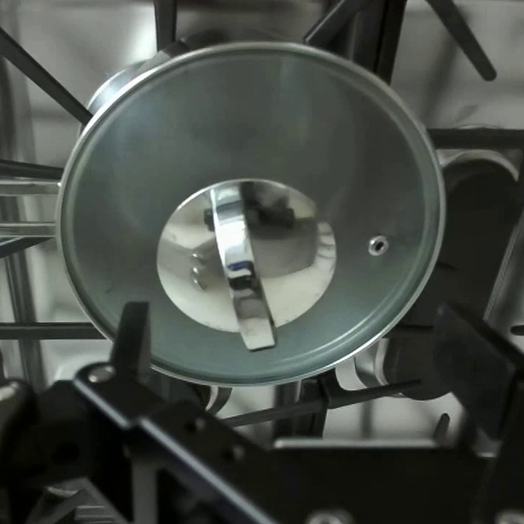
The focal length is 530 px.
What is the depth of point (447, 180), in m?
0.401
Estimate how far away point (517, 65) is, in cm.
35.0
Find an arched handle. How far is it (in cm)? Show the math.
Pixel: (228, 202)
Edge pixels: (223, 184), (259, 349)
Apparent size = √((259 − 223)² + (349 − 184)²) = 169 px
Physical size ≈ 6.7 cm
Depth = focal length × physical size / apparent size = 530 × 6.7 / 169 = 21.0 cm
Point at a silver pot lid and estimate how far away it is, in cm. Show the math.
Pixel: (253, 140)
Edge pixels: (58, 213), (442, 213)
Apparent size = 442 − 58 = 384 px
Physical size ≈ 16.4 cm
Depth = focal length × physical size / apparent size = 530 × 16.4 / 384 = 22.6 cm
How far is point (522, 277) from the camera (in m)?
0.450
